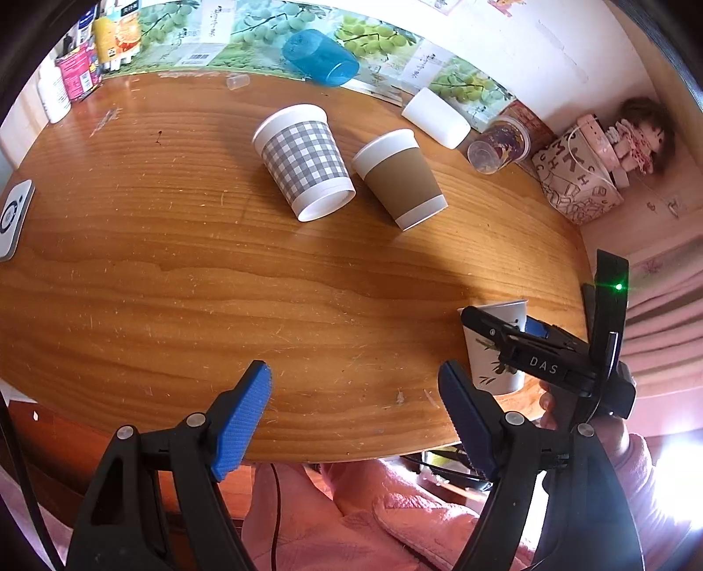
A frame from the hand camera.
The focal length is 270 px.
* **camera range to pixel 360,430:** 7.8in
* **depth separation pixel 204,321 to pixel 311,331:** 1.1in
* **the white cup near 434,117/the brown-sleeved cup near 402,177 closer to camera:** The brown-sleeved cup
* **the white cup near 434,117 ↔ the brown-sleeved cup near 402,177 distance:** 6.8in
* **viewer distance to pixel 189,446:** 2.3in
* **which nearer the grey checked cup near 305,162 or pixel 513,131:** The grey checked cup near 305,162
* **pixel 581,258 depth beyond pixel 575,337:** 10.2in
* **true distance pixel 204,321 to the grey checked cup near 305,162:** 5.5in
